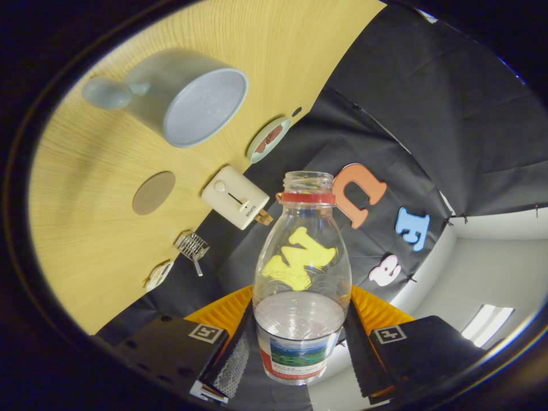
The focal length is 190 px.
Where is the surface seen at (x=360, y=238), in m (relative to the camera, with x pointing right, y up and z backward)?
(0.475, -0.208, -0.942)

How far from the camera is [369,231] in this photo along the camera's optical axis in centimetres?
94.8

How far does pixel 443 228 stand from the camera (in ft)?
3.46

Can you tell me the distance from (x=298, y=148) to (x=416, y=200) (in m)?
0.88

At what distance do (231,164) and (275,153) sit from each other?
1.130 ft

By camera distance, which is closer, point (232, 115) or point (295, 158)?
point (232, 115)

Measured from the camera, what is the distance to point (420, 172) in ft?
3.10

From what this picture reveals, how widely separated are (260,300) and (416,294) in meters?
2.39

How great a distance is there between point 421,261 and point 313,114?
140.5cm

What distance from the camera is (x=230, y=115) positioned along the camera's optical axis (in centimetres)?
14.5

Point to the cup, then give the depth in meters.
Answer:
(190,96), 0.087 meters

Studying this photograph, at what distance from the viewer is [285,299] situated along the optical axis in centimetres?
9.1

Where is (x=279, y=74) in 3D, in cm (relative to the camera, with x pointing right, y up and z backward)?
(-0.3, 30.6, -28.9)

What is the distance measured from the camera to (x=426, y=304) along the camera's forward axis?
1404 mm

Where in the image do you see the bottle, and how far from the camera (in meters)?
(301, 274), 0.092 meters

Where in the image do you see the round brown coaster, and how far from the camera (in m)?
(154, 192), 0.311 m

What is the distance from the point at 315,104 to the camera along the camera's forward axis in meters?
0.85

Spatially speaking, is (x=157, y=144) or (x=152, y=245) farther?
(x=152, y=245)

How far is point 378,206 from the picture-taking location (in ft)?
3.10

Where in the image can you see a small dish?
[269, 138]

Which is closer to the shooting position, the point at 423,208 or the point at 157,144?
the point at 157,144
